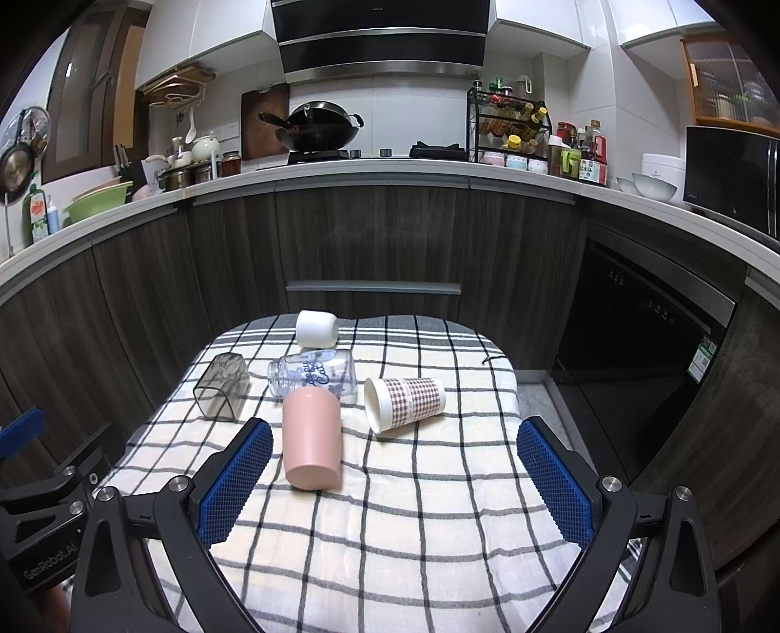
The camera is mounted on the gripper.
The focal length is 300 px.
Which side should I shove the smoky square cup @ (222, 386) from, left or right, so it slides out of the frame across the closer side edge?
Options: left | right
right
If the only one of the white cup @ (318, 329) and the pink cup @ (311, 443) left unmoved is the one nearest the lens, is the pink cup @ (311, 443) left unmoved?
Options: yes | no
yes
